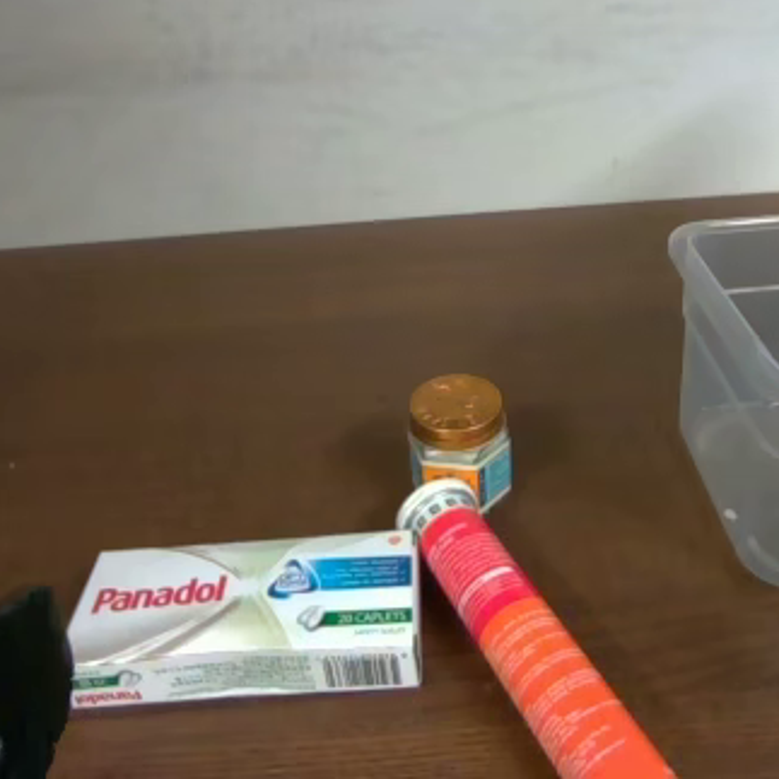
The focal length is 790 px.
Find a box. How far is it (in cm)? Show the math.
Pixel: (266, 618)
Edge pixels: (239, 544), (249, 693)
Apparent span = √((249 − 239)² + (693 − 544)²) = 149 px
True span ≈ 5.2 cm
Distance = focal length × true span / apparent span = 790 × 5.2 / 149 = 27.6 cm
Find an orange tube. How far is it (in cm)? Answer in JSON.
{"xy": [459, 539], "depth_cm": 28.7}
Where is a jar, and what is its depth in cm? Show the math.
Pixel: (459, 437)
Edge pixels: (411, 445), (507, 438)
Apparent span = √((507 − 411)² + (445 − 438)²) = 96 px
True span ≈ 4.0 cm
Distance = focal length × true span / apparent span = 790 × 4.0 / 96 = 32.9 cm
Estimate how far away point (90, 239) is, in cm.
63.0
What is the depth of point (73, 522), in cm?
35.4
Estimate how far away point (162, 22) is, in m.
0.547
